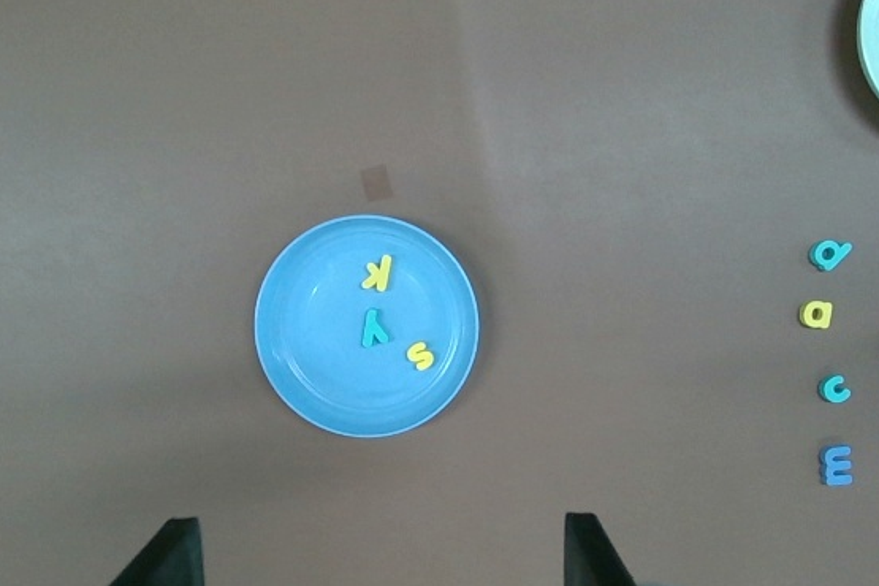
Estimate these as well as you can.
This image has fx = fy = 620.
So if I just push forward from here, do I pass within 2 in of the blue plate at (358, 379)?
No
How much more forward travel do the fingers need to be level with the blue plate at (358, 379)?
Roughly 15.6 in.
